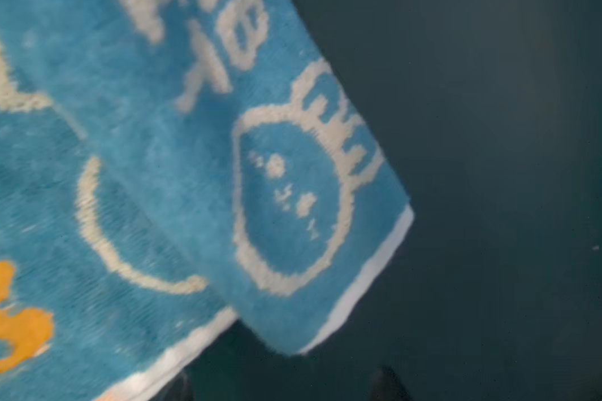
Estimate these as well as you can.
TCP advance needed to reach the cloth at [55, 160] (centimeters): 3.3
the cloth at [55, 160] lateral side relative to the gripper: left
Cam-frame end effector up/down to face the cloth at [55, 160]: up
